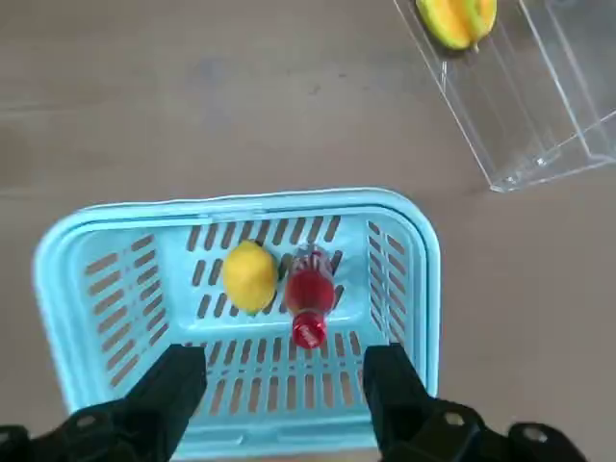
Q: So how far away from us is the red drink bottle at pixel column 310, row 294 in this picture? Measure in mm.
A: That's 344 millimetres.
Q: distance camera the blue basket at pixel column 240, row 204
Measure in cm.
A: Roughly 28.0 centimetres.
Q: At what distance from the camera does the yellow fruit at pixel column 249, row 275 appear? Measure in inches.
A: Looks like 16.7 inches.
